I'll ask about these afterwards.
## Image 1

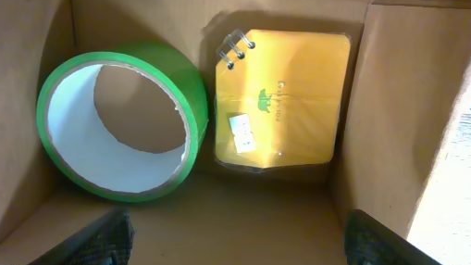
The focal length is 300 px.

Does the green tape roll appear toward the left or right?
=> left
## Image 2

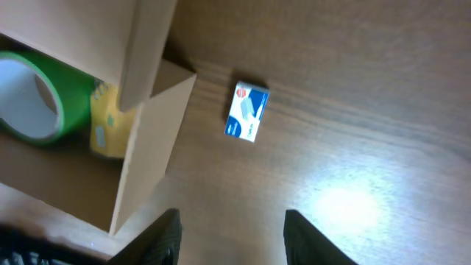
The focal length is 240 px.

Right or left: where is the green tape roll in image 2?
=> left
